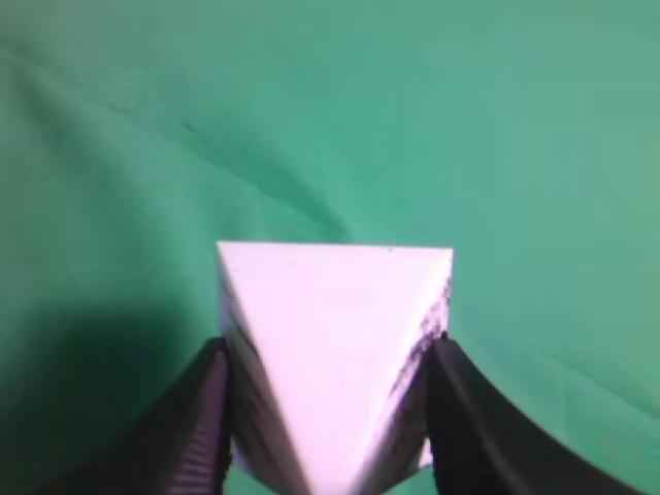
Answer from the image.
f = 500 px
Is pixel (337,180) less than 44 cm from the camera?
Yes.
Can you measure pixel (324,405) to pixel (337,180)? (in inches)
Around 6.6 in.
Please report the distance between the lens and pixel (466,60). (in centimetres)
Around 26.3 cm.
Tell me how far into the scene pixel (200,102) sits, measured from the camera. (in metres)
Around 0.256 m.
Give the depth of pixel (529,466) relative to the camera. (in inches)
Around 2.8 in.
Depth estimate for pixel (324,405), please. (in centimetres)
Around 10.5 cm.
